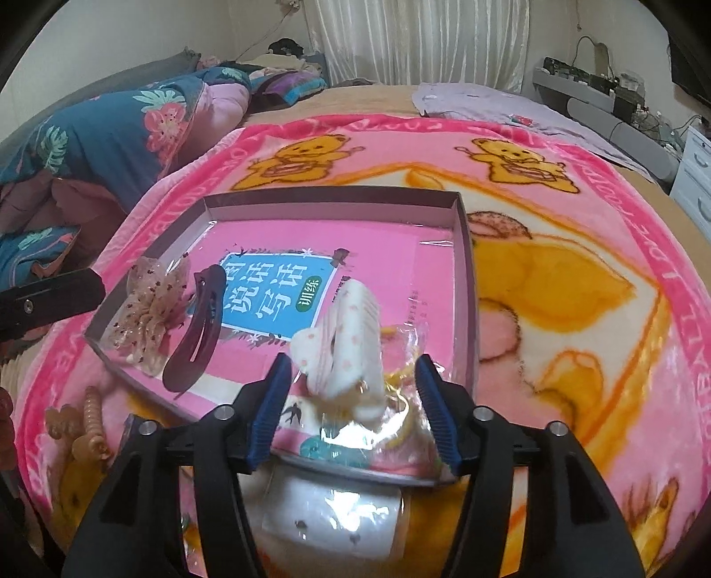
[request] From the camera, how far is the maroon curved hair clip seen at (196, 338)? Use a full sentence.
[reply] As far as I can tell, the maroon curved hair clip seen at (196, 338) is 16.9 cm from the camera.
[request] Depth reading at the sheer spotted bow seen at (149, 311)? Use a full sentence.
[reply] As far as I can tell, the sheer spotted bow seen at (149, 311) is 18.5 cm from the camera.
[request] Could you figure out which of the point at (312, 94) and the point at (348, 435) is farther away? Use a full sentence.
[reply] Of the point at (312, 94) and the point at (348, 435), the camera is farther from the point at (312, 94).
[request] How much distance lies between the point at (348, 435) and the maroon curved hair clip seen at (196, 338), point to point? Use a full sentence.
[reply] The estimated distance from the maroon curved hair clip seen at (196, 338) to the point at (348, 435) is 12.3 cm.
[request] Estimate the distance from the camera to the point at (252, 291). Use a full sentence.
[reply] Seen from the camera, the point at (252, 291) lies at a depth of 21.2 cm.
